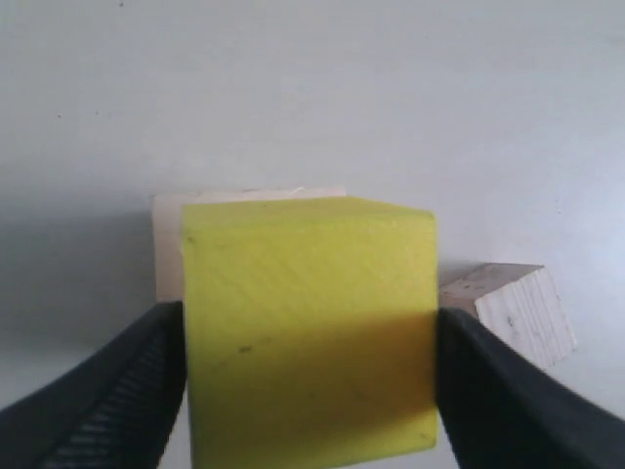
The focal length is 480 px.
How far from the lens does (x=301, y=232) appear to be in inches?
4.24

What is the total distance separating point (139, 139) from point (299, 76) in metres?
0.10

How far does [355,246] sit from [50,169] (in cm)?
20.6

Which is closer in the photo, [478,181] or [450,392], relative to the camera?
[450,392]

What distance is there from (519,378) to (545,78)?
29.5cm

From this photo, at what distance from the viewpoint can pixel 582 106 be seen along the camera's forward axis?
331mm

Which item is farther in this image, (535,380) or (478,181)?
(478,181)

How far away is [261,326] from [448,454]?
242mm

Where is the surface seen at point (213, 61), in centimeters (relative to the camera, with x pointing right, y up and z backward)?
(-5.6, 8.7, -27.6)

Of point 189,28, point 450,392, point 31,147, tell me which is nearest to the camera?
point 450,392

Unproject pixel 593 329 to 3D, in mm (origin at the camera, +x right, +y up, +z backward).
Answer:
(187, -77, -321)

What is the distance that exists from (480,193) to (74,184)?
0.24 m

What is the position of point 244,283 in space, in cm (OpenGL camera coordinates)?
(-1.4, -1.6, -10.5)

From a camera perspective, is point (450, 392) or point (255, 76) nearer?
point (450, 392)

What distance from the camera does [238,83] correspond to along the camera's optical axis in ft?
0.92

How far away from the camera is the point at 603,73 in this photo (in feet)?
1.10

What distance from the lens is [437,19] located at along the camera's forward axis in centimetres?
31.1

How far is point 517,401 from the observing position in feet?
0.26

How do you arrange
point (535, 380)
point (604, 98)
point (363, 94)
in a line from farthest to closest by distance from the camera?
point (604, 98) > point (363, 94) > point (535, 380)

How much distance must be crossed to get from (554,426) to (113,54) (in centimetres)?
26.8

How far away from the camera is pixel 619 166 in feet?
1.10

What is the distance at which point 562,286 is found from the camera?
1.045 feet

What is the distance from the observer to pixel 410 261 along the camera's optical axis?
116mm
